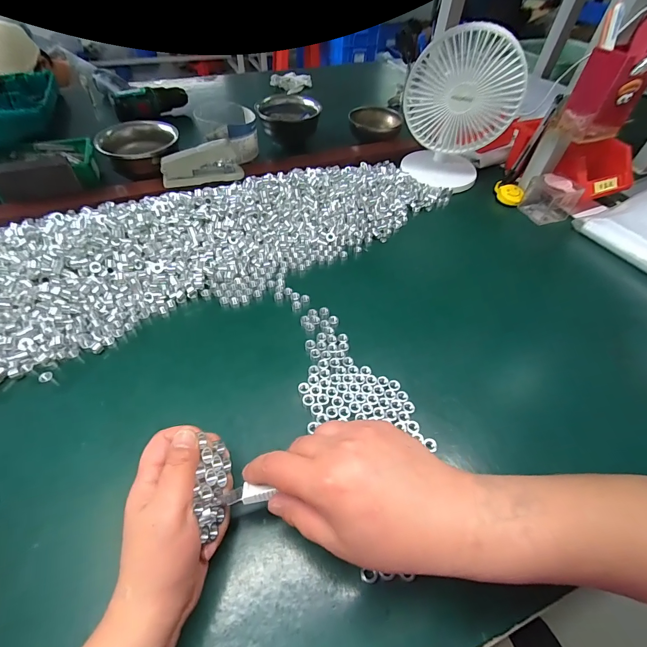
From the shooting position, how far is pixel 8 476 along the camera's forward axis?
294 mm

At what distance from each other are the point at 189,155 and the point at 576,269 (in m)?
0.629

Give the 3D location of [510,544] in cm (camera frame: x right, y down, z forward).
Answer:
(9.8, 11.6, 18.0)

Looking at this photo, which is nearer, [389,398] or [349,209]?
[389,398]

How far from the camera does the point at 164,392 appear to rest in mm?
350

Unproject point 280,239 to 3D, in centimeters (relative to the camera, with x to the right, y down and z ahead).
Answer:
(-6.1, -11.9, 48.9)

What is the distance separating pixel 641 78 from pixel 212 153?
0.595 metres

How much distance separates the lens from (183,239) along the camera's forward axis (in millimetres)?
451

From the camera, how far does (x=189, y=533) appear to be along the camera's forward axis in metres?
0.211

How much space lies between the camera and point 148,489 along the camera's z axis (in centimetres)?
22.1

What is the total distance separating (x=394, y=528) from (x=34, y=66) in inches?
66.45

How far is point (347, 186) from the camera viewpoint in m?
0.560

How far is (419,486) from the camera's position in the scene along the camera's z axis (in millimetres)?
190

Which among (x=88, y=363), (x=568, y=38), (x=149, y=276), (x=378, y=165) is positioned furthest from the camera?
(x=568, y=38)

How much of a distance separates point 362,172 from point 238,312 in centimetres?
34.4

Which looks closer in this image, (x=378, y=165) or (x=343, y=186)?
(x=343, y=186)

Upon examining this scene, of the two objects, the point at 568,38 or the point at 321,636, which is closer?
the point at 321,636

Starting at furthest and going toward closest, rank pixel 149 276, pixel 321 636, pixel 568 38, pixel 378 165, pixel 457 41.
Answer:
pixel 568 38 → pixel 378 165 → pixel 457 41 → pixel 149 276 → pixel 321 636

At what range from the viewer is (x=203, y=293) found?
434 millimetres

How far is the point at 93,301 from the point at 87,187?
267 mm

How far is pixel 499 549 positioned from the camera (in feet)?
0.587

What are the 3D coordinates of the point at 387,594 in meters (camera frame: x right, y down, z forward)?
(0.047, 0.197, 0.251)

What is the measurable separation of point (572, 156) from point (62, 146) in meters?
0.839
